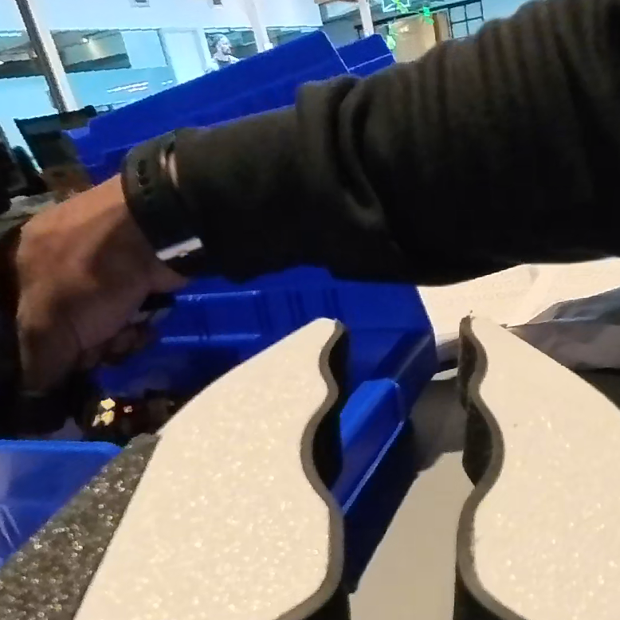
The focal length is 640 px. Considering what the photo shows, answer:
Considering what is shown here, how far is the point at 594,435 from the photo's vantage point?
87 millimetres

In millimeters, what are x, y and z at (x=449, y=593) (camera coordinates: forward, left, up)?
(226, -53, -107)

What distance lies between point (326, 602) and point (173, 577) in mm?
18

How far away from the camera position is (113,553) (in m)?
0.08

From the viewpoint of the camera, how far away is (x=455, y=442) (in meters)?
0.32

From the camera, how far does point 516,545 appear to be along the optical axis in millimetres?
71

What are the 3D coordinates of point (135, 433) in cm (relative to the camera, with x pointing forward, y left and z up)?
(39.8, 10.1, -7.7)

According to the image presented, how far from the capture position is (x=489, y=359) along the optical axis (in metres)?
0.11

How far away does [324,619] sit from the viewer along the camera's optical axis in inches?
2.67

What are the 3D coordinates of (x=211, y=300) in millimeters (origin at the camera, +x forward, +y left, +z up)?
(405, 56, 3)

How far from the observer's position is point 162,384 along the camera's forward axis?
44.6cm

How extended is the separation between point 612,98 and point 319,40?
341 millimetres

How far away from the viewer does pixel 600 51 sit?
0.839 ft

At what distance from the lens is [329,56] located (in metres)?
0.55
